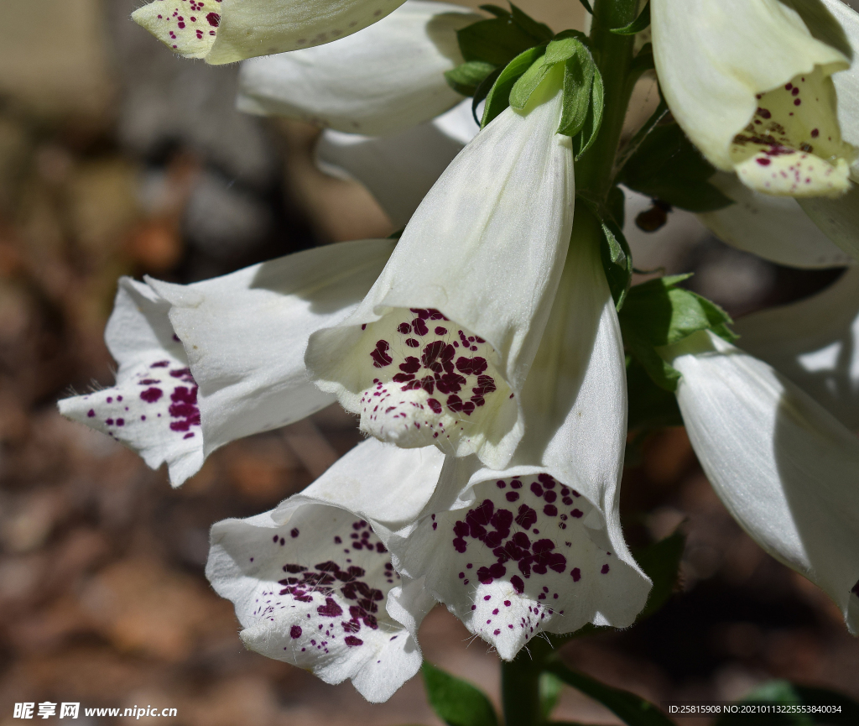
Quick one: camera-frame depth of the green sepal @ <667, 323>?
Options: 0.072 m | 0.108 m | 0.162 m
0.162 m
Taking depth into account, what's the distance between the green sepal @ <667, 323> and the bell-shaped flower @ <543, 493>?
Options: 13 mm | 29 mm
29 mm
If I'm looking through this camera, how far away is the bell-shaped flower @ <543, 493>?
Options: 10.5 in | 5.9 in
5.9 in
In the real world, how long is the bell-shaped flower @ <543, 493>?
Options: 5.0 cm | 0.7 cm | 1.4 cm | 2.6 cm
5.0 cm
